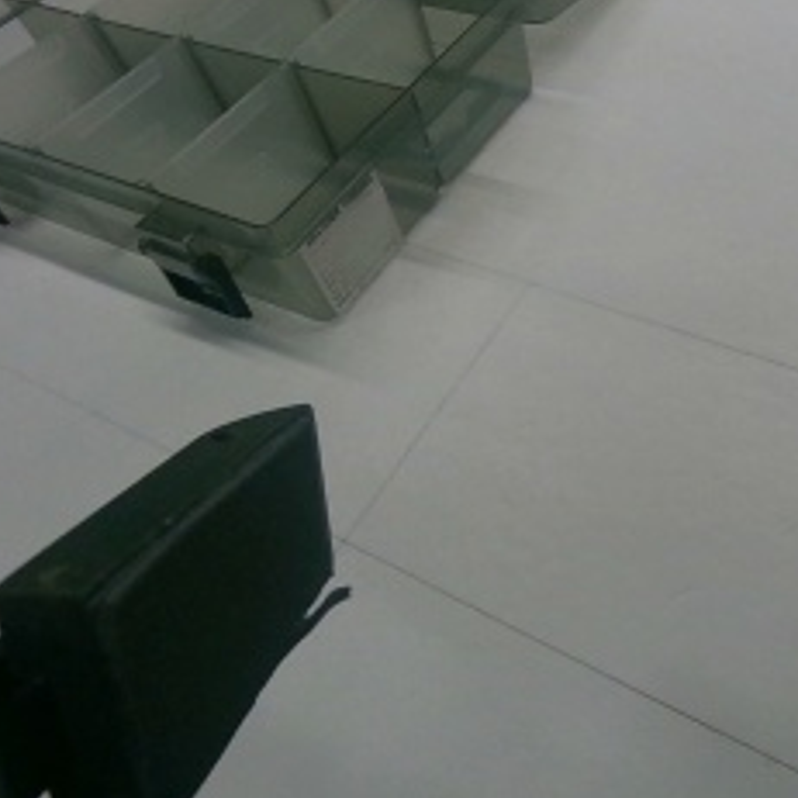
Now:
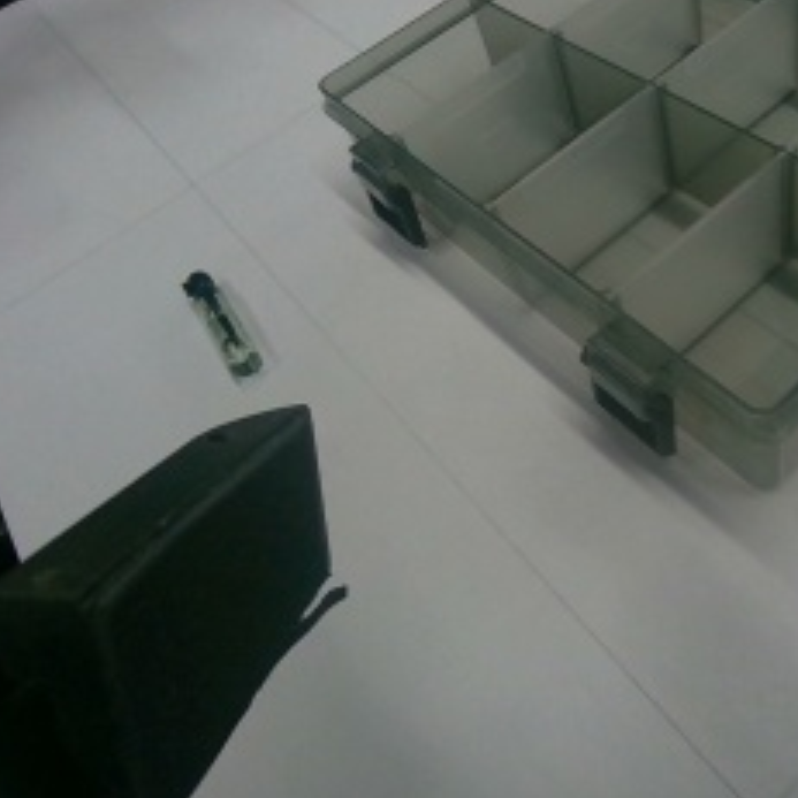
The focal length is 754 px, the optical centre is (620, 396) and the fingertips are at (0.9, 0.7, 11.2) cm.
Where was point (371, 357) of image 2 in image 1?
out of view
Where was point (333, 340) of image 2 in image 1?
out of view
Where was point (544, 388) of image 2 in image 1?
[138, 306]
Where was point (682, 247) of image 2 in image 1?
[209, 135]
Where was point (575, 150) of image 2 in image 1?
[112, 92]
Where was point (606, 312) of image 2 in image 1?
[148, 202]
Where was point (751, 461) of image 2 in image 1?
[301, 294]
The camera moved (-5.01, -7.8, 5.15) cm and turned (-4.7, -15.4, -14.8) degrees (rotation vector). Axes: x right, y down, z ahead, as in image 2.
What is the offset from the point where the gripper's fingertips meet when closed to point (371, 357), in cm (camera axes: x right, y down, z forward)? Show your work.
Same point in image 1: out of view, so can't triangulate
Estimated depth: about 23.4 cm
Right of the camera = (x - centre x) * depth / focal length = (371 - 620) * 23.4 / 754 = -7.7 cm
Down from the camera = (y - centre y) * depth / focal length = (357 - 396) * 23.4 / 754 = -1.2 cm
Offset = (right, down, depth) - fingertips = (-7.7, -1.2, 23.4) - (0.9, 0.7, 11.2) = (-8.6, -1.9, 12.2) cm
Between the fingers? no
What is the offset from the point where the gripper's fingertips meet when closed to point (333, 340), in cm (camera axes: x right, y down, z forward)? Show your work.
Same point in image 1: out of view, so can't triangulate
Estimated depth: about 24.1 cm
Right of the camera = (x - centre x) * depth / focal length = (333 - 620) * 24.1 / 754 = -9.2 cm
Down from the camera = (y - centre y) * depth / focal length = (340 - 396) * 24.1 / 754 = -1.8 cm
Offset = (right, down, depth) - fingertips = (-9.2, -1.8, 24.1) - (0.9, 0.7, 11.2) = (-10.1, -2.5, 12.9) cm
Between the fingers? no
